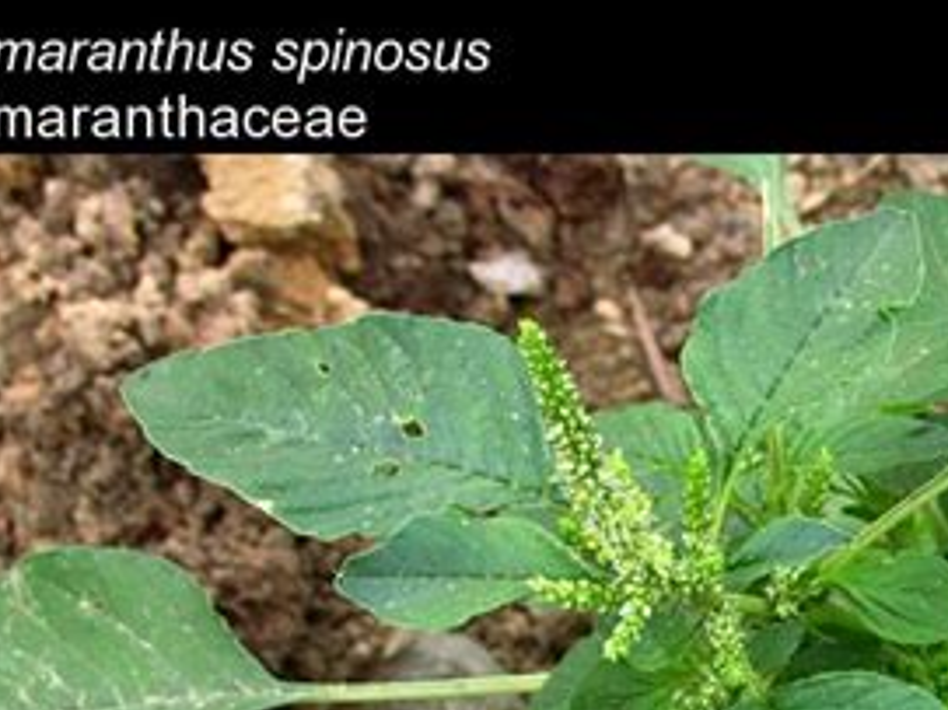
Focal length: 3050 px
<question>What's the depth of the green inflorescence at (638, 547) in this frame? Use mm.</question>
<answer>It's roughly 421 mm from the lens.</answer>
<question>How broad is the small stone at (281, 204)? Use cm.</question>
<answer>I'd say 2.0 cm.</answer>
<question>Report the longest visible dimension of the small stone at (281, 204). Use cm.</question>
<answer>Looks like 3.3 cm.</answer>
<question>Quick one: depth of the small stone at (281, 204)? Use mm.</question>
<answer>That's 611 mm.</answer>
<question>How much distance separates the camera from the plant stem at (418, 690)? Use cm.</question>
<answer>Somewhere near 48.7 cm.</answer>
